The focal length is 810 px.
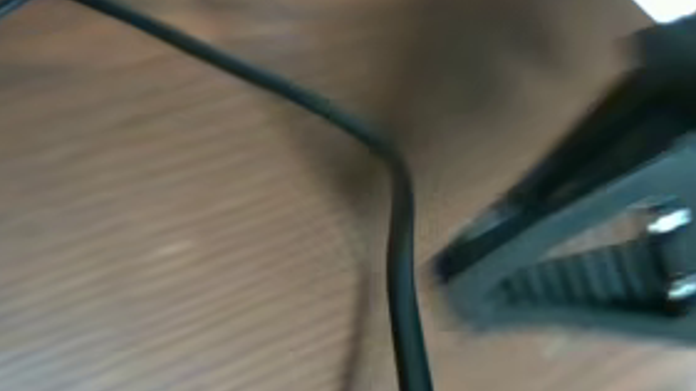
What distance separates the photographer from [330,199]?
0.850 feet

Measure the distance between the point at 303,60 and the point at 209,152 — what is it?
0.043m

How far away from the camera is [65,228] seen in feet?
0.723

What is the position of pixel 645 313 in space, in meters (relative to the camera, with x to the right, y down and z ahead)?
(0.072, 0.029, 0.189)

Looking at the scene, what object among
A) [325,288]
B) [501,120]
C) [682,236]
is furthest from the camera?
[501,120]

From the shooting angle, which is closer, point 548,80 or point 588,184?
point 588,184

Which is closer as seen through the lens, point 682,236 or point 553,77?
point 682,236

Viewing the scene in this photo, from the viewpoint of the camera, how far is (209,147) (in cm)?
24.0

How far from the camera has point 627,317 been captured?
190 millimetres

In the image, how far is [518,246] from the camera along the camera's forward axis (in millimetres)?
187

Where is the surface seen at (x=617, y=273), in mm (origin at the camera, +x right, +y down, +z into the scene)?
(69, 20, 199)

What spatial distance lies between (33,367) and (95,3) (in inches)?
3.79

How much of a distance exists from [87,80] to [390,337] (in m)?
0.121

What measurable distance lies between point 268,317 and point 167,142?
6.0 centimetres

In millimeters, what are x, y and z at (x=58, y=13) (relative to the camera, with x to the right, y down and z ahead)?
(-75, -48, 222)

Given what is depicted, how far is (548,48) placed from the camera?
1.017 ft

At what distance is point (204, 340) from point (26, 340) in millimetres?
46

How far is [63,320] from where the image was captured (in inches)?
8.62

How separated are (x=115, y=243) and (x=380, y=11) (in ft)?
0.375

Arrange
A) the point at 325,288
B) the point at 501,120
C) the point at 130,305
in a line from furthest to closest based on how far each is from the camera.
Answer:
1. the point at 501,120
2. the point at 325,288
3. the point at 130,305

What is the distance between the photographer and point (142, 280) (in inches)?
9.03

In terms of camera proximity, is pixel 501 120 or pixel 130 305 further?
pixel 501 120

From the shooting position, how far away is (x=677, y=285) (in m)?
0.181
